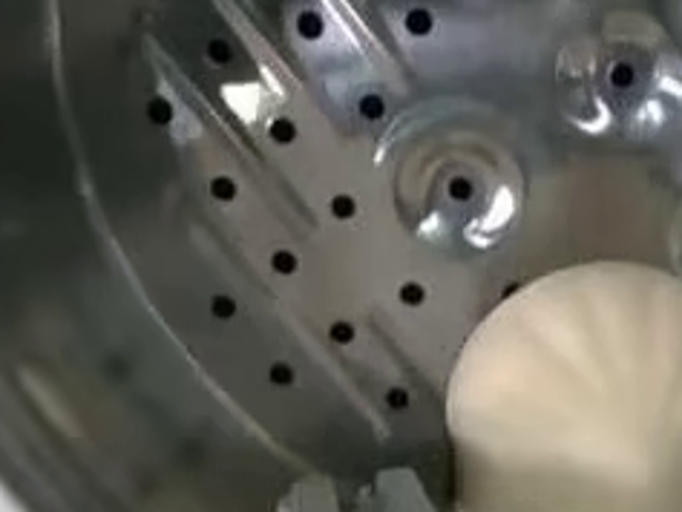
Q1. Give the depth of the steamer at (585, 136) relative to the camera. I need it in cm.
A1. 24.5 centimetres.

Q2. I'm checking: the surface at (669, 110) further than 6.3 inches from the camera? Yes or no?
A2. Yes.

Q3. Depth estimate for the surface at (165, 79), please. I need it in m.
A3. 0.244 metres.

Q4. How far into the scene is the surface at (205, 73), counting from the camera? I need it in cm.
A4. 24.2 centimetres.

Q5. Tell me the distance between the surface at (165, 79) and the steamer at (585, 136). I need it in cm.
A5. 10.6 centimetres.

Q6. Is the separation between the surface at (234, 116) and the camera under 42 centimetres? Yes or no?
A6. Yes.

